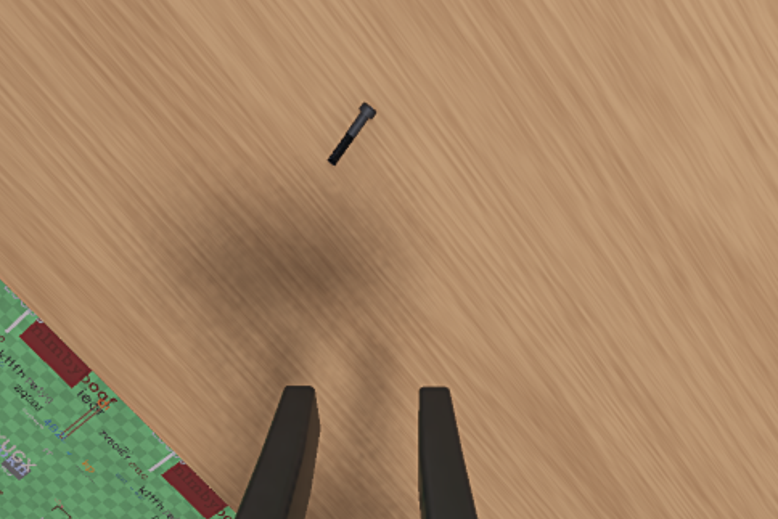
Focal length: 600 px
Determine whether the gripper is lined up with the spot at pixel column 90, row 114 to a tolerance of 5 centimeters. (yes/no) No
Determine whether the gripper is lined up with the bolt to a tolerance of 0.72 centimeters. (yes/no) No
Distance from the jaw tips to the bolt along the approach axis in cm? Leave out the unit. 12.1
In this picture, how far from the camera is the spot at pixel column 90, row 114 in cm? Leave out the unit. 23.2
